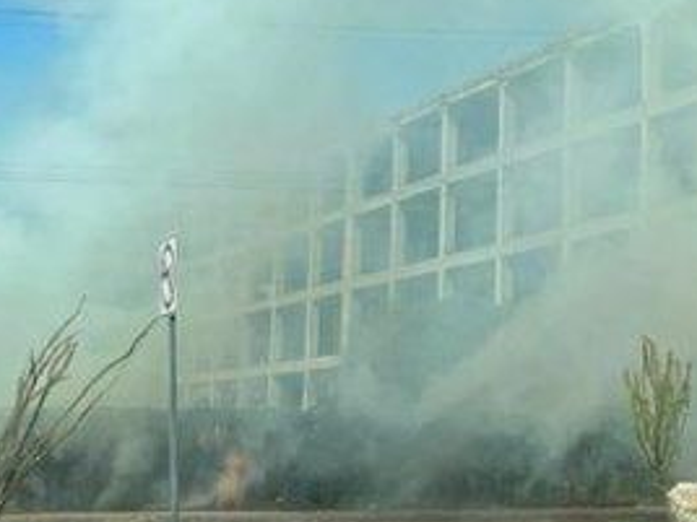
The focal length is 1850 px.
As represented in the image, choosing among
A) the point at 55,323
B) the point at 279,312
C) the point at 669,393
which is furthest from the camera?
the point at 279,312

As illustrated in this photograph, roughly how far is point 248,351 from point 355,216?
148 inches

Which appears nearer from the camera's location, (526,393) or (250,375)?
(526,393)

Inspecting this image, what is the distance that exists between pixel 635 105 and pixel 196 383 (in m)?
11.8

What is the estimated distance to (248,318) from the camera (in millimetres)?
39415

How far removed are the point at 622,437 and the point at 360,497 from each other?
450 cm

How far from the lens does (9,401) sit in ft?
101

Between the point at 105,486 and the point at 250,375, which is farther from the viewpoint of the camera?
the point at 250,375

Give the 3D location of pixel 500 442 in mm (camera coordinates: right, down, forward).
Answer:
(2533, 3027, 30854)

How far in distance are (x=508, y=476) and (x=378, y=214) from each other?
13.6m

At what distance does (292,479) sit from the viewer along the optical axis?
2932cm

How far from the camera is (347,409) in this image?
104ft

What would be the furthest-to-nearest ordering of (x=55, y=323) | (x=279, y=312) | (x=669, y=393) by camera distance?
(x=279, y=312), (x=55, y=323), (x=669, y=393)

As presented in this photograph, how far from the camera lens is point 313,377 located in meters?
39.3

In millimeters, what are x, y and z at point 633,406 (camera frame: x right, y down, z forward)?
(4033, 2069, 26129)

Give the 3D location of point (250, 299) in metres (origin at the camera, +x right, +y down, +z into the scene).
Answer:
(-2.00, 0.80, 38.60)

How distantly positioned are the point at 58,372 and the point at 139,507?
9.53m

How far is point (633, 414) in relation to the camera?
89.5 feet

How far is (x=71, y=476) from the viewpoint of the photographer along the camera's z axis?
2864 centimetres

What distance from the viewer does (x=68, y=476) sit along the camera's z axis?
1128 inches

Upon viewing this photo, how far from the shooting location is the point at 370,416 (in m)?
30.9

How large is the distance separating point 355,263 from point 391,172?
7.41ft

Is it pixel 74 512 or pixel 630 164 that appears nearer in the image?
pixel 74 512
